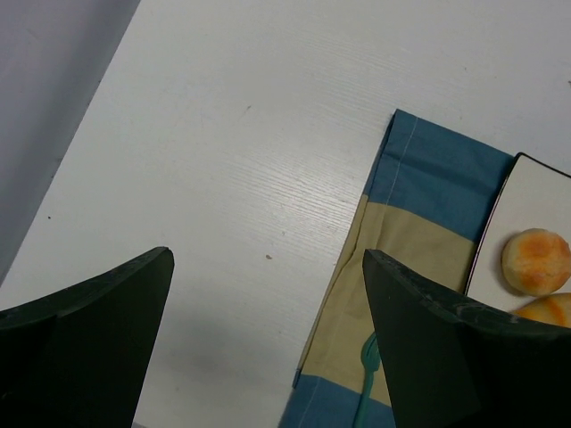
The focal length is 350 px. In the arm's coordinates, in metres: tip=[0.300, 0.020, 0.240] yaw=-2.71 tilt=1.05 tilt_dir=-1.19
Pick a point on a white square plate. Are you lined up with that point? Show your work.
White square plate: at (533, 198)
Going straight down, the gripper lands at: (260, 267)
Error right in the image ≈ 0.297 m
Error up in the image ≈ 0.073 m
Image right, in the arm's axes = (cos(yaw), sin(yaw)) = (cos(-2.71), sin(-2.71)) = (-0.908, -0.418)
Image up, in the arm's axes = (-sin(yaw), cos(yaw)) = (0.418, -0.908)
Move = error right × image right + error up × image up = 0.297 × (-0.908, -0.418) + 0.073 × (0.418, -0.908) = (-0.239, -0.190) m
New position = tip + move = (0.300, 0.020) + (-0.239, -0.190) = (0.061, -0.170) m
Length of the move = √((-0.239)² + (-0.190)²) = 0.305 m
Lined up (within 0.02 m)? 0.305 ≥ 0.02, so no
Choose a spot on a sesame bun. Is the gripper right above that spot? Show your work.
Sesame bun: at (536, 256)
Going straight down, the gripper lands at: (260, 267)
Error right in the image ≈ 0.270 m
Error up in the image ≈ 0.009 m
Image right, in the arm's axes = (cos(yaw), sin(yaw)) = (cos(-2.71), sin(-2.71)) = (-0.908, -0.418)
Image up, in the arm's axes = (-sin(yaw), cos(yaw)) = (0.418, -0.908)
Move = error right × image right + error up × image up = 0.270 × (-0.908, -0.418) + 0.009 × (0.418, -0.908) = (-0.241, -0.121) m
New position = tip + move = (0.300, 0.020) + (-0.241, -0.121) = (0.059, -0.101) m
Length of the move = √((-0.241)² + (-0.121)²) = 0.270 m
Lined up (within 0.02 m)? 0.270 ≥ 0.02, so no
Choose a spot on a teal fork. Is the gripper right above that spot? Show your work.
Teal fork: at (369, 352)
Going straight down, the gripper lands at: (260, 267)
Error right in the image ≈ 0.115 m
Error up in the image ≈ -0.089 m
Image right, in the arm's axes = (cos(yaw), sin(yaw)) = (cos(-2.71), sin(-2.71)) = (-0.908, -0.418)
Image up, in the arm's axes = (-sin(yaw), cos(yaw)) = (0.418, -0.908)
Move = error right × image right + error up × image up = 0.115 × (-0.908, -0.418) + (-0.089) × (0.418, -0.908) = (-0.142, 0.033) m
New position = tip + move = (0.300, 0.020) + (-0.142, 0.033) = (0.158, 0.053) m
Length of the move = √((-0.142)² + 0.033²) = 0.146 m
Lined up (within 0.02 m)? 0.146 ≥ 0.02, so no
